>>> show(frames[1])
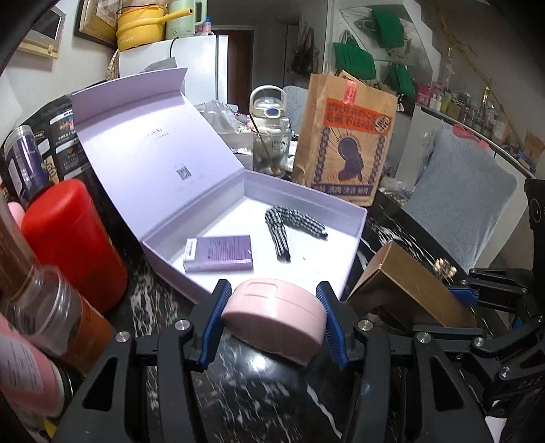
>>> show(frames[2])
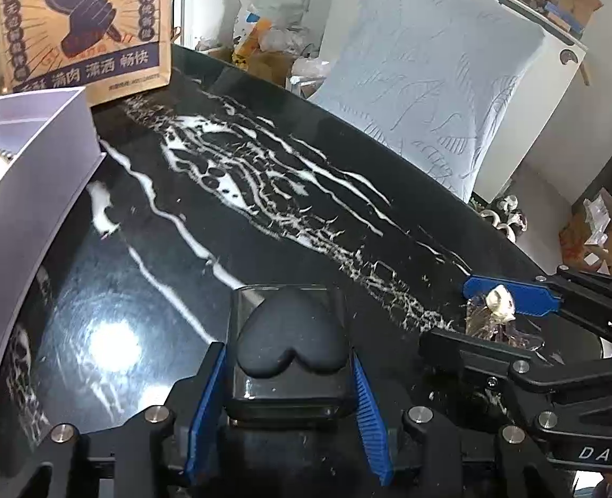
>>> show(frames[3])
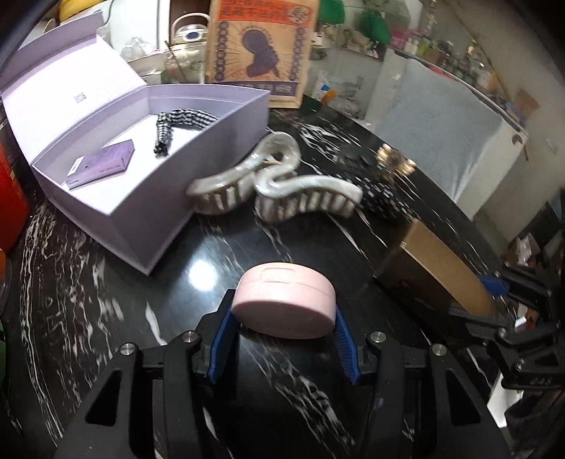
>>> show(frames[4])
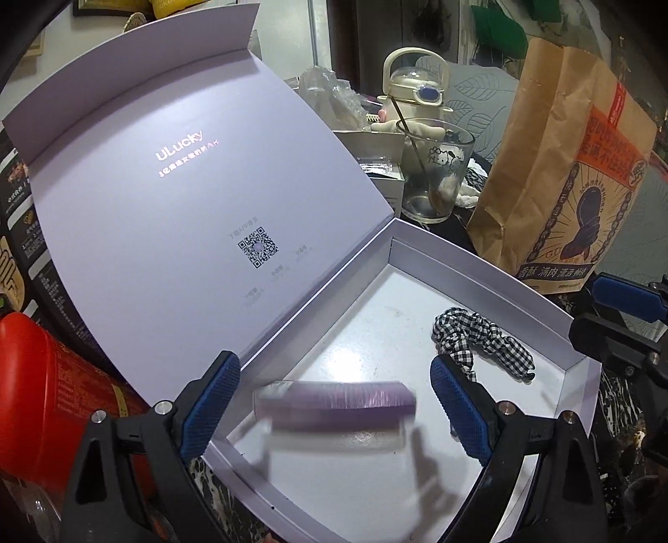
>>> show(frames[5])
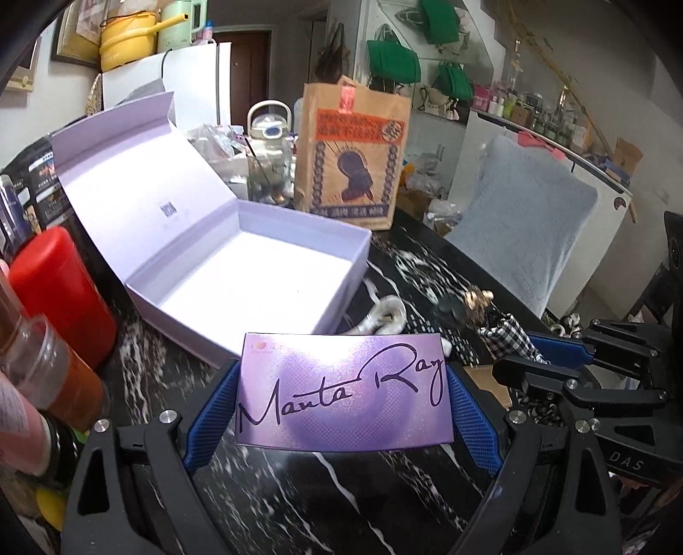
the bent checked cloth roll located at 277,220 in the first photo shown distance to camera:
11.8 inches.
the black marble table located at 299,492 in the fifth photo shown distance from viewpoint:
6.3 inches.
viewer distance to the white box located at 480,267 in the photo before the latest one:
7.0 inches.
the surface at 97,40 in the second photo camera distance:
7.3 inches.
